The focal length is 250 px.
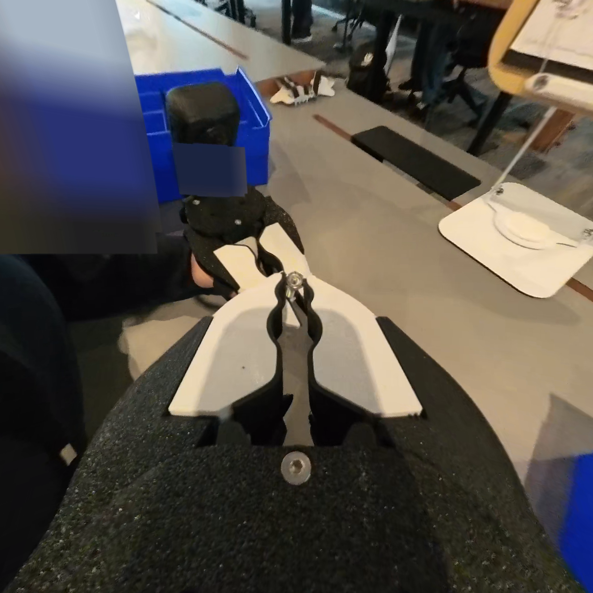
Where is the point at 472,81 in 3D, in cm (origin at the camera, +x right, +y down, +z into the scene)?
(182.1, -223.1, 258.0)

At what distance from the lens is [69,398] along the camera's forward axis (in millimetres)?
196

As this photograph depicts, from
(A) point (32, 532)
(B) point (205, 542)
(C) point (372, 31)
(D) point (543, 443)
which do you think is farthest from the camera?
(C) point (372, 31)

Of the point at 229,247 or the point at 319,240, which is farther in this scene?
the point at 319,240

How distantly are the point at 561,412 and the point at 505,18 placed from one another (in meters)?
0.425

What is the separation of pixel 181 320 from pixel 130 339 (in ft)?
0.179

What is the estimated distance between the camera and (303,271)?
207 millimetres

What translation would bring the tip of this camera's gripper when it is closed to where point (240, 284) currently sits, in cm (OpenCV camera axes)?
(-4.4, 0.1, 5.2)

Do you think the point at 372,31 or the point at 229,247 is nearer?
the point at 229,247

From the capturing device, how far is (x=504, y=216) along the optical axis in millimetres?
388

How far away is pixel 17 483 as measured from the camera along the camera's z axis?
0.461 ft

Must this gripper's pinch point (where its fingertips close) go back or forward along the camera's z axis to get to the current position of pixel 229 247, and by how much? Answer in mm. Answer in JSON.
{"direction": "forward", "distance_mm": 65}

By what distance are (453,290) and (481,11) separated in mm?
1704

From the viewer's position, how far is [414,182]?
1.486 ft

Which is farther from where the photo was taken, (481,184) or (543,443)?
(481,184)

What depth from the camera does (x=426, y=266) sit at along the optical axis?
1.117 ft

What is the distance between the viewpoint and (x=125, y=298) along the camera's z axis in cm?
27.3

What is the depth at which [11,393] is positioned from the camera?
147mm

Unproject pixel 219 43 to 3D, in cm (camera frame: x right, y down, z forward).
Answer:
(-23.3, -76.8, 75.6)

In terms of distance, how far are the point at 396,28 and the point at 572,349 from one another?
9.162 feet

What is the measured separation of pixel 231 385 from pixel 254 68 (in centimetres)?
85.5

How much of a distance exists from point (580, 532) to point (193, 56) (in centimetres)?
109.8

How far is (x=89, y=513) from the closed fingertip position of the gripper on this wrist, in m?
0.116

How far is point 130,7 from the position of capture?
0.949 m

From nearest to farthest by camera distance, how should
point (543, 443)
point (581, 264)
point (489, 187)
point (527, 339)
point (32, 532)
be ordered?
point (32, 532), point (543, 443), point (527, 339), point (581, 264), point (489, 187)

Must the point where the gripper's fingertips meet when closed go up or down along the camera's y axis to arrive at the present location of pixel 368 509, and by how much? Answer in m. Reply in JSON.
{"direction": "down", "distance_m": 0.047}

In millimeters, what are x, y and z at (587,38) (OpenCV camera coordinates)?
(286, -253, 244)
